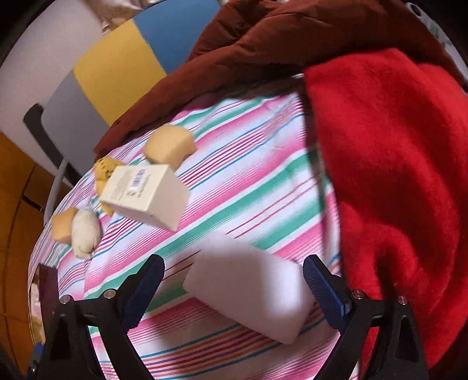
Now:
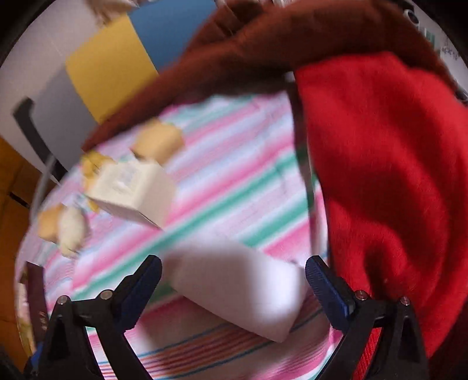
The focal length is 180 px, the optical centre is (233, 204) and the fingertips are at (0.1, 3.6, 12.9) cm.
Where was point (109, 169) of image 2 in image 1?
[120, 172]
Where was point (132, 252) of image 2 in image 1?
[145, 254]
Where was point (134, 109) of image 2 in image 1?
[144, 112]
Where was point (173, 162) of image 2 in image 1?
[184, 165]
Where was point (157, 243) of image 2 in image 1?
[168, 245]
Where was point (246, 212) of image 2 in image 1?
[257, 214]
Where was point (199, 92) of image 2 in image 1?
[208, 94]
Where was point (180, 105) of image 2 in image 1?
[190, 107]
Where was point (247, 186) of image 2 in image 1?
[258, 189]
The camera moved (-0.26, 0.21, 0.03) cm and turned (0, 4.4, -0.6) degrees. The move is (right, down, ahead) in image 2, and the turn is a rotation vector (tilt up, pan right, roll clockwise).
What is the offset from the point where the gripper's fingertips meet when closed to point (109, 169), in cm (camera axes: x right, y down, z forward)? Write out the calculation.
Match in image 1: (120, 172)
Lens distortion: too large to triangulate
Depth ~ 16.5 cm
Right of the camera ~ -14.0 cm
Down from the camera ~ -4.0 cm
Offset = (right, down, depth) - fingertips = (-14.0, -4.0, 16.5) - (0.1, 3.6, 12.9) = (-14.1, -7.6, 3.6) cm
Between the fingers? no
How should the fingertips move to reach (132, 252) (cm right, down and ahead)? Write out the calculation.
Match in image 1: (145, 254)
Lens distortion: too large to triangulate
Depth ~ 16.8 cm
Right of the camera ~ -10.9 cm
Down from the camera ~ 5.2 cm
Offset = (right, down, depth) - fingertips = (-10.9, 5.2, 16.8) - (0.1, 3.6, 12.9) = (-11.0, 1.6, 3.9) cm
Between the fingers? no
